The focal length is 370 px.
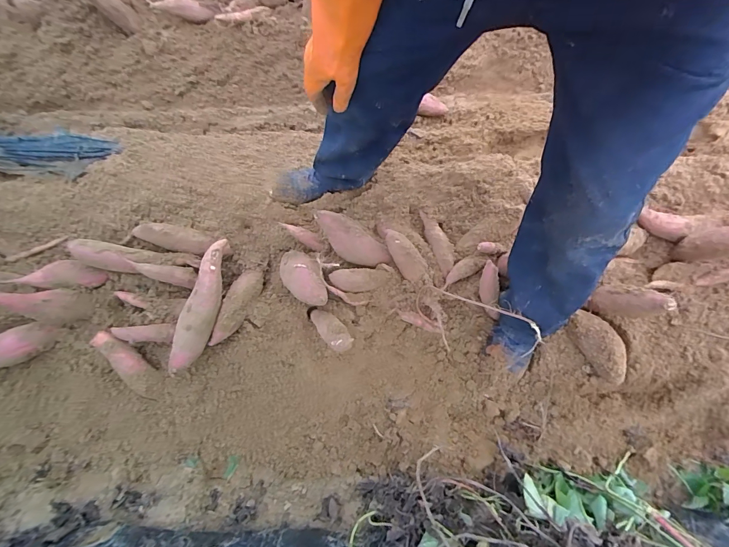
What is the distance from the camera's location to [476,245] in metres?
0.860

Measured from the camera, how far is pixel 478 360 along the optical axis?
0.833 metres

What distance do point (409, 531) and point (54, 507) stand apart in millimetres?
692

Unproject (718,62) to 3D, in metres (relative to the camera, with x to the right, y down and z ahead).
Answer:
(0.364, -0.217, 0.385)

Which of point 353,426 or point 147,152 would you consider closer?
point 353,426

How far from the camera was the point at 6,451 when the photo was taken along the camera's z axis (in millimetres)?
775

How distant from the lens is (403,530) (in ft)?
2.053

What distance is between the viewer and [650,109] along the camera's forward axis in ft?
1.370

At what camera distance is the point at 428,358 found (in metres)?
0.838

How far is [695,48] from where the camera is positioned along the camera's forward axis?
38.6 cm

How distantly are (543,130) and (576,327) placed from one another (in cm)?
63.8

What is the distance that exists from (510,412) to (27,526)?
0.966m

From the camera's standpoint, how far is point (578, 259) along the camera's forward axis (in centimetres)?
55.8

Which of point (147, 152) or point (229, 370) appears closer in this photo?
point (229, 370)

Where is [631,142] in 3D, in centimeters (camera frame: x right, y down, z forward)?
(31.0, -15.2, 43.6)

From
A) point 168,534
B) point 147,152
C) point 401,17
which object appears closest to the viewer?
point 401,17

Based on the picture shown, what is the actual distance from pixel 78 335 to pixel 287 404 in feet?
1.557

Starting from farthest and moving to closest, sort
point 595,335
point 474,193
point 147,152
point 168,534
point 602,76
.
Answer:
point 147,152 > point 474,193 > point 595,335 > point 168,534 > point 602,76

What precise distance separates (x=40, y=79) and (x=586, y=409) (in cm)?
178.5

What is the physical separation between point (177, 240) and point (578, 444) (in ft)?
3.193

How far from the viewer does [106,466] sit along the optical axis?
31.18 inches

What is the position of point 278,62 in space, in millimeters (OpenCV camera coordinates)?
(-290, -711, 1260)

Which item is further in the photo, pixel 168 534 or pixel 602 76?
pixel 168 534
